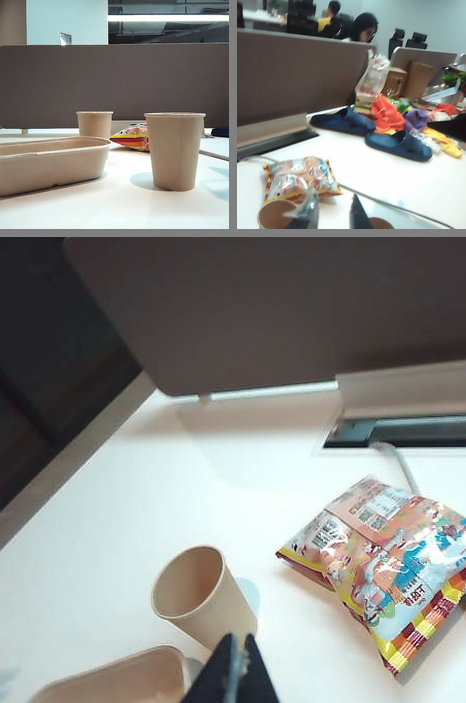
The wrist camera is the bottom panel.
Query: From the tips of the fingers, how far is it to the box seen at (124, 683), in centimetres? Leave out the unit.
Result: 41.6
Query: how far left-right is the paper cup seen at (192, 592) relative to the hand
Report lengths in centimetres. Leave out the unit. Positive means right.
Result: -8.1
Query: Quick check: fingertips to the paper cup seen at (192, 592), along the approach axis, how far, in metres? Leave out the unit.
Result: 0.258
